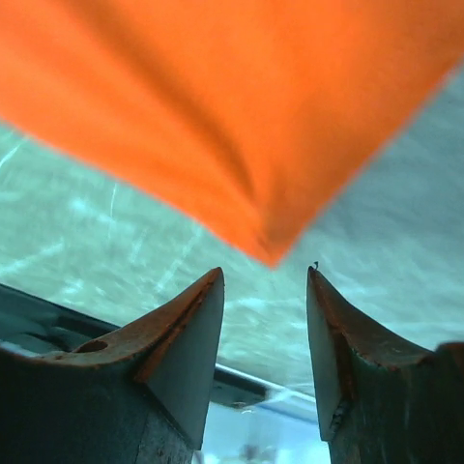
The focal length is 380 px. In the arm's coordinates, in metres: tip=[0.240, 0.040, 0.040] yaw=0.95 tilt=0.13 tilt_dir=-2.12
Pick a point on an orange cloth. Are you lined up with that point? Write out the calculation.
Orange cloth: pixel (238, 110)
Spot straight below the gripper: (275, 214)
Error right in the picture ≈ -0.011 m
Error up in the picture ≈ 0.052 m
Picture right, in the arm's axes = (cos(yaw), sin(yaw)) = (cos(0.95), sin(0.95)) = (0.582, 0.813)
Picture up, in the arm's axes = (-sin(yaw), cos(yaw)) = (-0.813, 0.582)
Move = error right × picture right + error up × picture up = -0.011 × (0.582, 0.813) + 0.052 × (-0.813, 0.582) = (-0.049, 0.021) m
Goal = tip + move = (0.240, 0.040) + (-0.049, 0.021) = (0.191, 0.061) m
Distance to move = √((-0.049)² + 0.021²) = 0.053 m
Lined up (within 0.02 m)? 0.053 ≥ 0.02, so no
